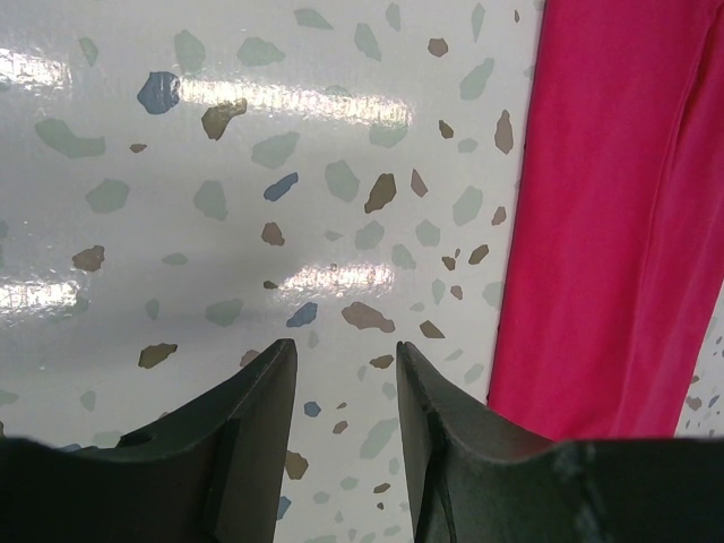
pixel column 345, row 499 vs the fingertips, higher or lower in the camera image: lower
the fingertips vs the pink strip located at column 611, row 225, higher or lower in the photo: lower
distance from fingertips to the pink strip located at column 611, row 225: 20.2cm
